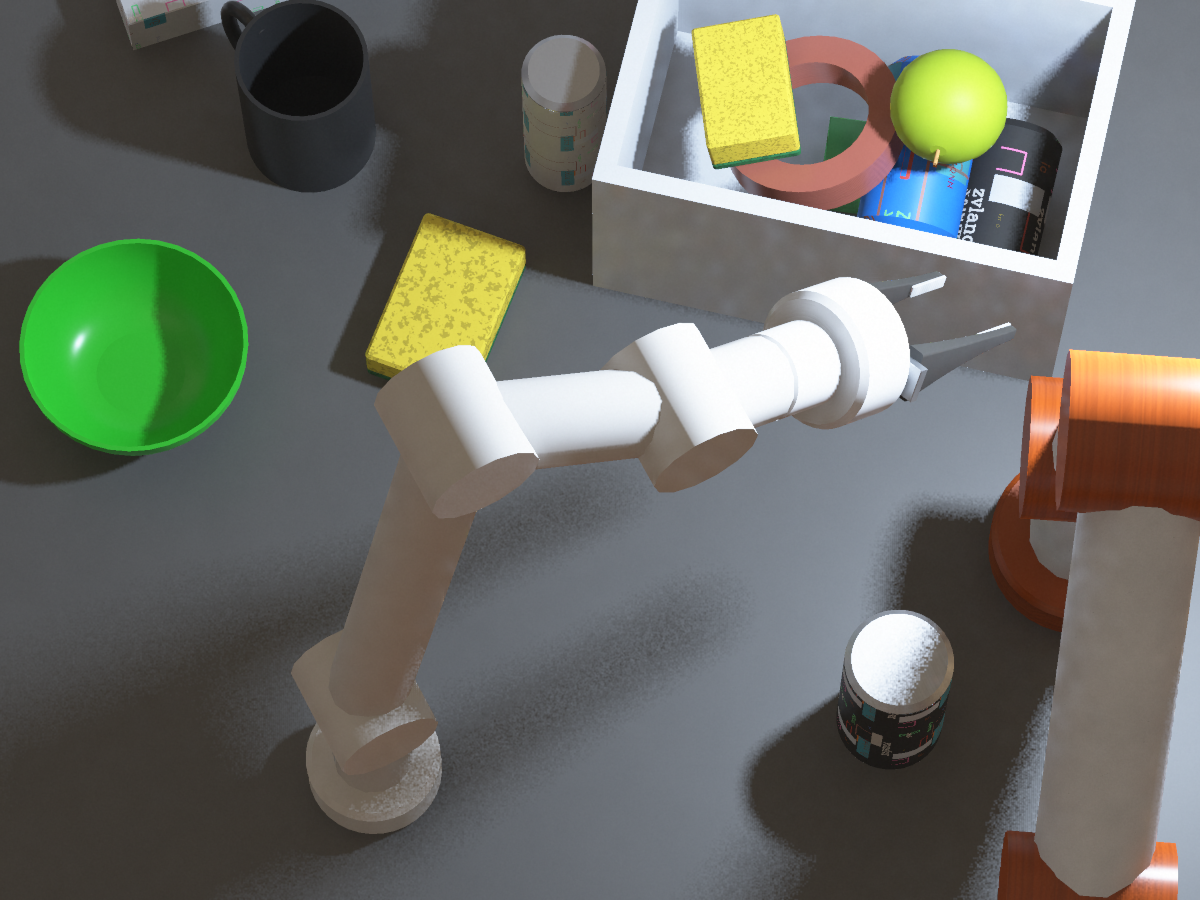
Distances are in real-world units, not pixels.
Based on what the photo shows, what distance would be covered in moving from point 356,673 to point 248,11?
0.510 m

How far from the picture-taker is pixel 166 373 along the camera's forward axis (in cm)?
320.8

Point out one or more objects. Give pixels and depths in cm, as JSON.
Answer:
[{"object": "sponge", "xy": [746, 92], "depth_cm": 312.1}]

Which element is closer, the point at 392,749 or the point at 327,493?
the point at 392,749

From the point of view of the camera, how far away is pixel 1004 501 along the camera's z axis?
3.143 metres

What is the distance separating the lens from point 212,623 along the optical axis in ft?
10.343

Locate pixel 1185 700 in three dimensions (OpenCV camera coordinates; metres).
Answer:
(0.365, 0.156, 3.134)

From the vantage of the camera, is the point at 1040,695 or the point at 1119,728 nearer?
the point at 1119,728

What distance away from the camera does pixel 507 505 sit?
3180 mm

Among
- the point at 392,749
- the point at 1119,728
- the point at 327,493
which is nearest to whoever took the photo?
the point at 1119,728

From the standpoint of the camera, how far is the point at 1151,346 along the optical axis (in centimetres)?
321.7

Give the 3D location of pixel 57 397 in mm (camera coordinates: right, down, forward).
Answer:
(-344, -33, 3185)

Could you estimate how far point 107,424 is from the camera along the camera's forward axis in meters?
3.192

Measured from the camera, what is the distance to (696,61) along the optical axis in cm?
313.7

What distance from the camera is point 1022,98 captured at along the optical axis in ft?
10.714

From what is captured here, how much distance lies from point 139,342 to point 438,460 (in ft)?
2.065

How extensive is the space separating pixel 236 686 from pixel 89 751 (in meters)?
0.100

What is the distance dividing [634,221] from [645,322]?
12.1cm
